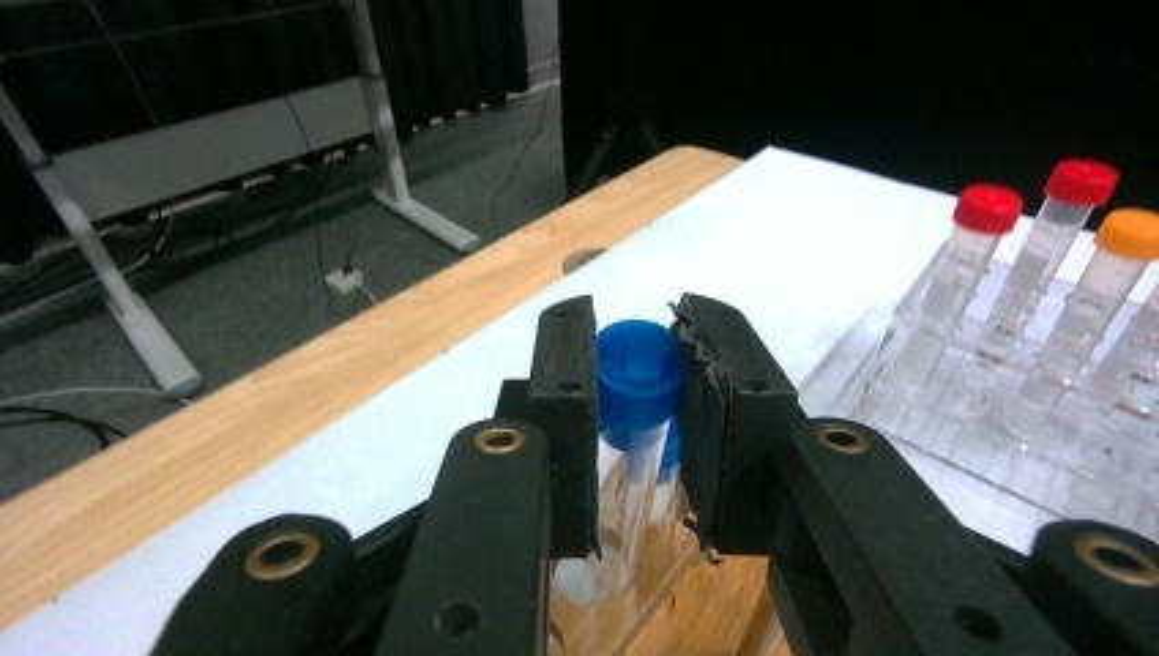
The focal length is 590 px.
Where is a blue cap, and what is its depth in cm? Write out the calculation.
Position in the image: (641, 375)
Endpoints: (638, 320), (642, 427)
Apparent size = sqrt((642 - 638)^2 + (427 - 320)^2) = 107 px
True size ≈ 1.8 cm
Depth = focal length * true size / apparent size = 590 * 1.8 / 107 = 9.9 cm
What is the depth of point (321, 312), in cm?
139.7
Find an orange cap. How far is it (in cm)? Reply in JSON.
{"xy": [1127, 230], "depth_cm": 21.5}
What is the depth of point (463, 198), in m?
1.827
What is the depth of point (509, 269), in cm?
45.4
